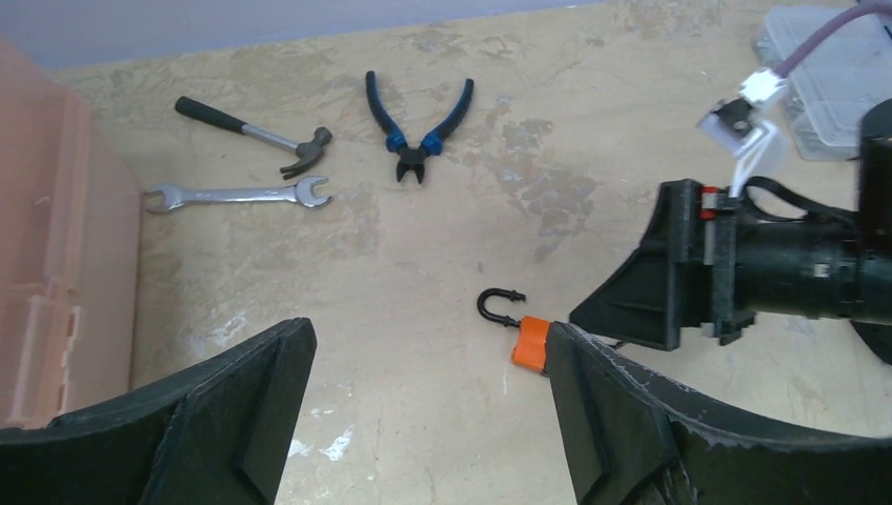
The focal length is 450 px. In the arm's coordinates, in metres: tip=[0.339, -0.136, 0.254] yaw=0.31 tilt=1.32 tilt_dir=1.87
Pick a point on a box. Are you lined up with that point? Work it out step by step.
Box: at (69, 188)
Where the gripper would land if it went straight down: (427, 424)
Offset right in the image ≈ -0.245 m
Offset up in the image ≈ 0.134 m
Image right, in the arm's axes = (cos(yaw), sin(yaw)) = (cos(0.31), sin(0.31)) = (0.952, 0.305)
Image up, in the arm's axes = (-sin(yaw), cos(yaw)) = (-0.305, 0.952)
Move = offset right · image right + offset up · image up = -0.245 · (0.952, 0.305) + 0.134 · (-0.305, 0.952) = (-0.274, 0.053) m
New position = tip + move = (0.339, -0.136) + (-0.274, 0.053) = (0.065, -0.083) m
Length of the move = √((-0.274)² + 0.053²) = 0.279 m
Lined up (within 0.02 m)? 0.279 ≥ 0.02, so no
